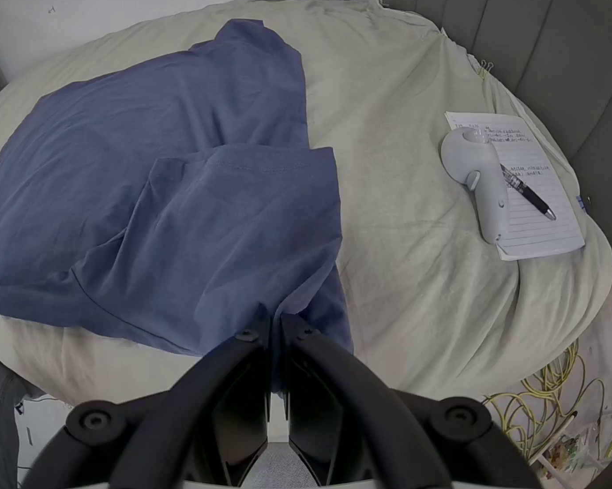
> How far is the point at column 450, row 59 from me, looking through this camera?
Approximately 0.334 m
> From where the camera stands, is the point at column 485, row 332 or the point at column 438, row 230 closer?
The point at column 485, row 332
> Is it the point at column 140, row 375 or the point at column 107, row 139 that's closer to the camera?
The point at column 140, row 375
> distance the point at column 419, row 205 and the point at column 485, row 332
Approximately 0.127 m
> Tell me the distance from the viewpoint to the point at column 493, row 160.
Approximately 0.205 m
